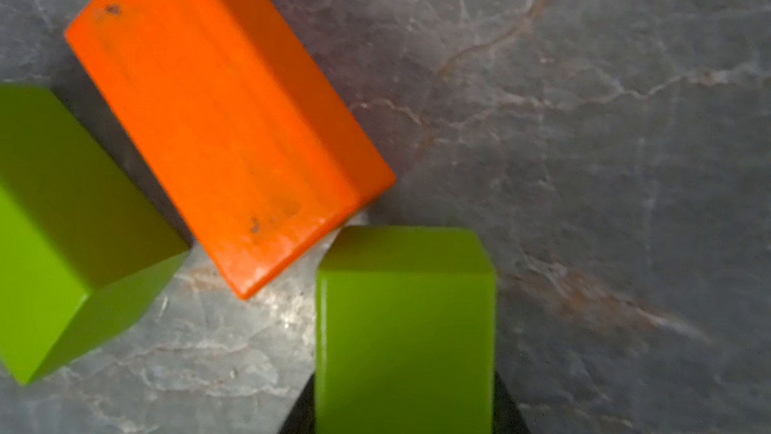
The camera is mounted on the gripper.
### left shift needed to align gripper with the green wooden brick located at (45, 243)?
Yes

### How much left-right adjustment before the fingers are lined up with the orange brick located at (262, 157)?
Left: 1 in

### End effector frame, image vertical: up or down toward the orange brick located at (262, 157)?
Up

